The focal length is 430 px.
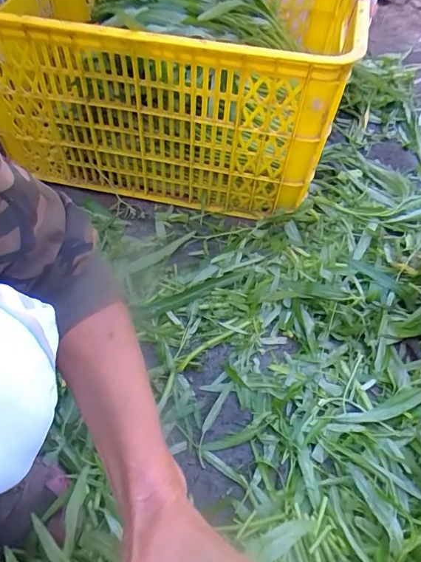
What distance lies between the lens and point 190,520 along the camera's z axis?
9.63 inches

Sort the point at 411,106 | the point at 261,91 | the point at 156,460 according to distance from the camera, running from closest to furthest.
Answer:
the point at 156,460 → the point at 261,91 → the point at 411,106

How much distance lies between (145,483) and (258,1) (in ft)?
2.43

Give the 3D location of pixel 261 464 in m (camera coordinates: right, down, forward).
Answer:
(0.063, 0.231, 0.539)

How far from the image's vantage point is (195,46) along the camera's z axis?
21.57 inches

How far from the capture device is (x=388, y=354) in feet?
2.05

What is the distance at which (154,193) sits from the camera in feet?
2.61

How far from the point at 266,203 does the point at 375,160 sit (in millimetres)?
279

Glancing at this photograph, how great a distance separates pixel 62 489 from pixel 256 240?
48.5 centimetres

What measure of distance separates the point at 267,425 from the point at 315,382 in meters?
0.09

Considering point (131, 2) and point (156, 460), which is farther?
point (131, 2)

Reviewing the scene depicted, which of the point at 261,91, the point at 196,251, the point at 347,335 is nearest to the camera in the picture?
the point at 261,91

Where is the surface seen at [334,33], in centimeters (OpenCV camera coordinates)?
(23.0, -46.1, 81.9)

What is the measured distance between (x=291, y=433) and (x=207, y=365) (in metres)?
0.14

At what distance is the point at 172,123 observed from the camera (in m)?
0.67

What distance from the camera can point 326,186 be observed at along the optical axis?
2.709ft

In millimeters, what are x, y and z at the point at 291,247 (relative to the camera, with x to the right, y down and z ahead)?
(135, -57, 733)

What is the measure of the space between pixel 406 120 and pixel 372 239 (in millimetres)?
372

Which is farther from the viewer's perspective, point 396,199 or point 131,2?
point 396,199

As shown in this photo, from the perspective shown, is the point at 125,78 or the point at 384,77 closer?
the point at 125,78

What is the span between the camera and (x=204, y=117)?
64.9 centimetres

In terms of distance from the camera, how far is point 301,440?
1.817ft

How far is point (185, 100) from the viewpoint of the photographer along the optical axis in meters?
0.63
